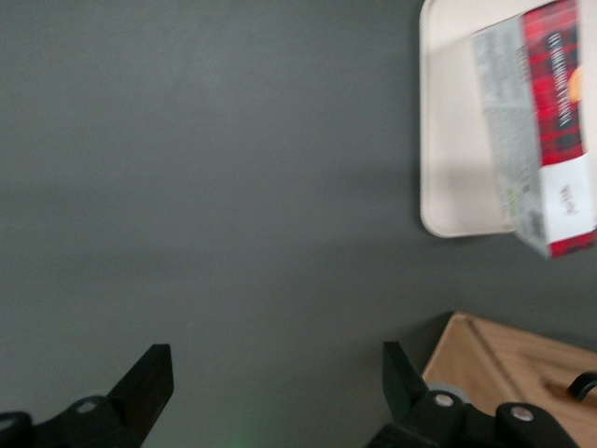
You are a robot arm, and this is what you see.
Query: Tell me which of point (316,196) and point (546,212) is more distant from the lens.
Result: I think point (316,196).
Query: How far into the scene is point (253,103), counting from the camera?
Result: It's about 39.6 cm away.
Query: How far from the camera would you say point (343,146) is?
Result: That's 40.7 cm.
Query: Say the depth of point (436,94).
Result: About 38.2 cm from the camera.
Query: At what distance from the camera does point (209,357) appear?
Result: The camera is 51.8 cm from point (209,357).
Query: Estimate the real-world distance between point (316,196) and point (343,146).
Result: I'd say 6.6 cm.
